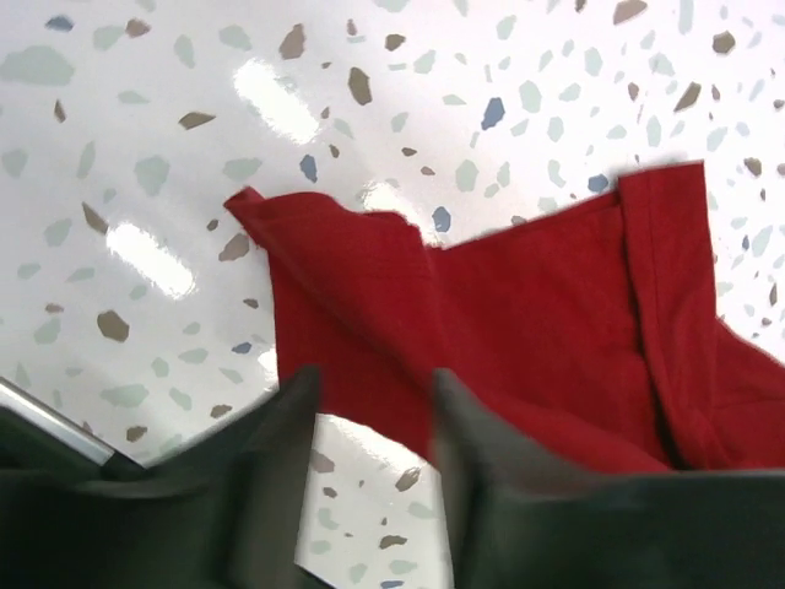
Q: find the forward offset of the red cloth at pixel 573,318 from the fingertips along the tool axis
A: 129 millimetres
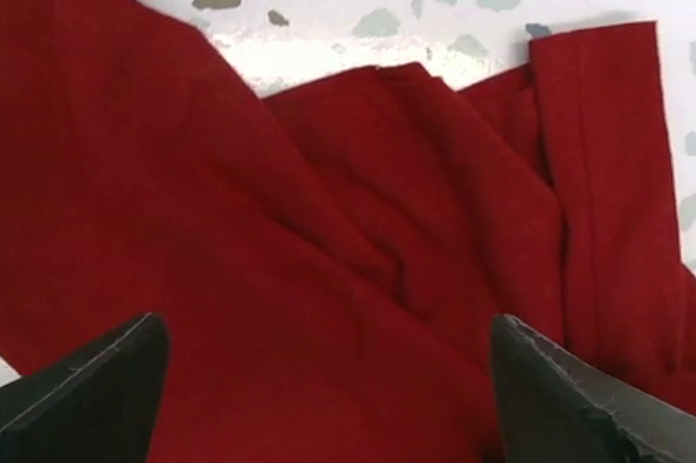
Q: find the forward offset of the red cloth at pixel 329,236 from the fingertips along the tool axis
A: 91 millimetres
